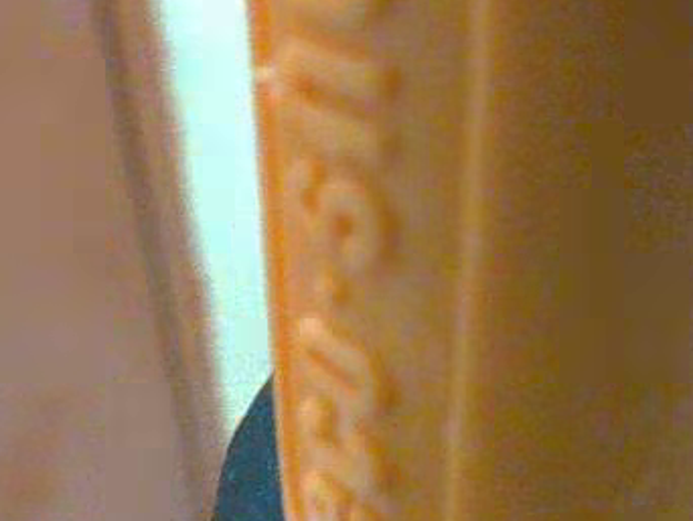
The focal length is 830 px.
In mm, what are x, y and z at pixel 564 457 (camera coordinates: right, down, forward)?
(14, 13, 54)

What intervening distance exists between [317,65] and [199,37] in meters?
0.644

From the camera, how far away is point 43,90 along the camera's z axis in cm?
64.0

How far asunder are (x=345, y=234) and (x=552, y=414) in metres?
0.018

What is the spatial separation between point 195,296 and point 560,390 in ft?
2.464

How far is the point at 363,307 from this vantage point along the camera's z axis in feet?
0.186

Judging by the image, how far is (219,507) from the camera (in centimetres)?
7.8

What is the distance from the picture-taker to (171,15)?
2.116 ft

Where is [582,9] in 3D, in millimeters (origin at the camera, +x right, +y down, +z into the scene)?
(12, -13, 41)

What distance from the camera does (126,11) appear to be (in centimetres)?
62.9

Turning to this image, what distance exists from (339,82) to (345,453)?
0.028 m

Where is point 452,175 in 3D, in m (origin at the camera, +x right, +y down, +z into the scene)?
(0.006, -0.005, 0.048)

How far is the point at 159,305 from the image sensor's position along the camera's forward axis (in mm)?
777

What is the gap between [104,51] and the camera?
2.098 feet

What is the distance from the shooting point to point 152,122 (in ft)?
2.245

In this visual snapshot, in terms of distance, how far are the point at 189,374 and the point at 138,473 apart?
0.126 metres

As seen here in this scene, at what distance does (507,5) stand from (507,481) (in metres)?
0.031

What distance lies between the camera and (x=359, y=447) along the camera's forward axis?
0.203 ft
